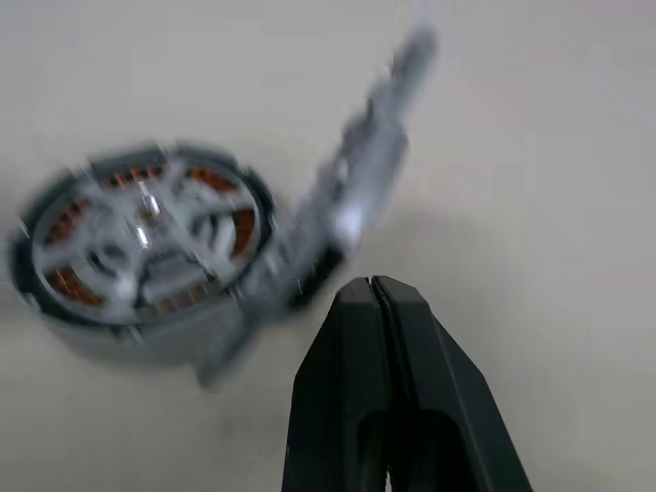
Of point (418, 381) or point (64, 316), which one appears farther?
point (64, 316)

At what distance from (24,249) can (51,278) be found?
1.8cm

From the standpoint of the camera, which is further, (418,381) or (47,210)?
(47,210)

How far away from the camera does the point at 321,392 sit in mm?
62

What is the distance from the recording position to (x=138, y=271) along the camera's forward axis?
148 mm

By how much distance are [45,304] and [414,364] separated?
0.442ft

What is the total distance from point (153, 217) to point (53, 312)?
1.87 inches

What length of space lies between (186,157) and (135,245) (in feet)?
0.15

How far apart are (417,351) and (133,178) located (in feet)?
0.48

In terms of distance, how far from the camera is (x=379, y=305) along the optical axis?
0.252 ft

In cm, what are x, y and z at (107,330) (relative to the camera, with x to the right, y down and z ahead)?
(-7.4, 3.0, 13.8)

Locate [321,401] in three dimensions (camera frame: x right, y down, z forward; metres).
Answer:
(0.000, 0.024, 0.061)

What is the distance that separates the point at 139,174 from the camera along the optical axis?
0.17 metres

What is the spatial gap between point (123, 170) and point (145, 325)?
0.232 ft

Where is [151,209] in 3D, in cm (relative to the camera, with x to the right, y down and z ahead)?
(-6.9, -1.4, 16.2)

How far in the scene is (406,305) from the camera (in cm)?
7.4

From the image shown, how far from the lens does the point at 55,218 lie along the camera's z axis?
6.15 inches

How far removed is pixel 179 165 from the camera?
0.17m

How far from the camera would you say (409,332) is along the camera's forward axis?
69 mm

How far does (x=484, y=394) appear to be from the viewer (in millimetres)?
62
